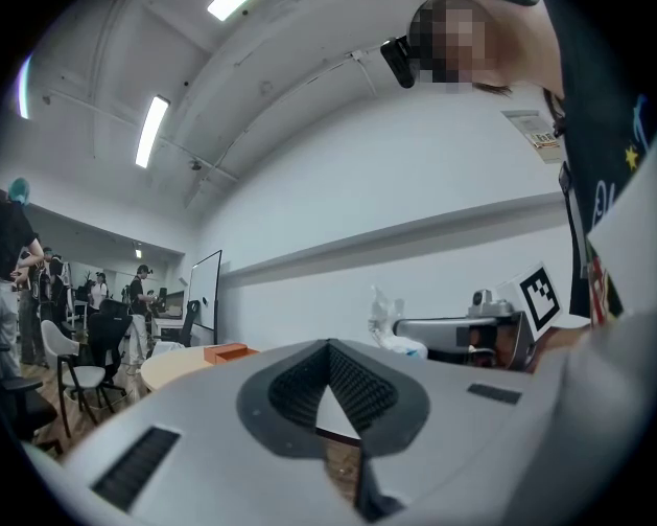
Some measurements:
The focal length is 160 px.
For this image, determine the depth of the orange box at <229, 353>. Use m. 0.789
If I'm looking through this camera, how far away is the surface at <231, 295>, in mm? 1872
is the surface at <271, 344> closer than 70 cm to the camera No.
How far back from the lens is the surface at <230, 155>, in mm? 1853
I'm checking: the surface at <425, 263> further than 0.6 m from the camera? Yes.
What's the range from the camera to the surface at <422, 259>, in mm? 868
